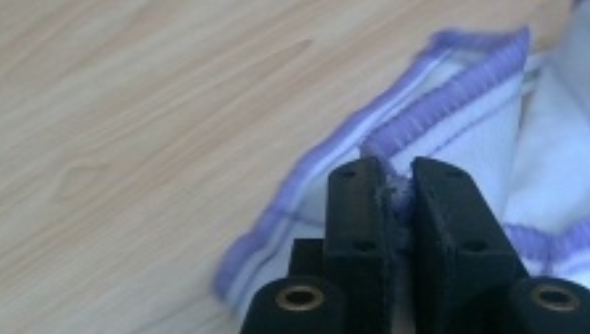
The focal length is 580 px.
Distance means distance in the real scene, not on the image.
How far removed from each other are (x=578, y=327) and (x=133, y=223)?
0.164 metres

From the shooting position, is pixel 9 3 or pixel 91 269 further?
pixel 9 3

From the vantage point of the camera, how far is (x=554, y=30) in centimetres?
22.6

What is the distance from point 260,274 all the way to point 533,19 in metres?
0.150

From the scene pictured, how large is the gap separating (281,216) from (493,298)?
0.404 feet

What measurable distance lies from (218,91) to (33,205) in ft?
0.255

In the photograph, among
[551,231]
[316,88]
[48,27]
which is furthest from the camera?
[48,27]

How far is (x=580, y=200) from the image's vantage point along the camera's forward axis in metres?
0.157

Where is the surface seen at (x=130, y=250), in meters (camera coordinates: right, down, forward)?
(-0.054, 0.028, 0.196)

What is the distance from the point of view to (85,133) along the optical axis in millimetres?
223

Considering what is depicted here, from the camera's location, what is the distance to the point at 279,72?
9.00 inches

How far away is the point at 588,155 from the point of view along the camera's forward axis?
163 mm

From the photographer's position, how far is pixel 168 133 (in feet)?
0.720

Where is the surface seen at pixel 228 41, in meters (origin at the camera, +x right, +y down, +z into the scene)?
(-0.026, -0.051, 0.240)

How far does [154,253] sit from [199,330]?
32mm

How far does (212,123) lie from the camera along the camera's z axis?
219 millimetres

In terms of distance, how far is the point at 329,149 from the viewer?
206 mm

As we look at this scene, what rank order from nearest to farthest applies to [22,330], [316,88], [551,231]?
1. [551,231]
2. [22,330]
3. [316,88]

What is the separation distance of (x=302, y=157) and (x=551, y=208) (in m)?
0.086

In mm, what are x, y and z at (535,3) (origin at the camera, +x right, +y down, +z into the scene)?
(100, -68, 234)

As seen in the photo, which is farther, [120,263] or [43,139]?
[43,139]

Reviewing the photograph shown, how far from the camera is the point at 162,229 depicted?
19.9 centimetres
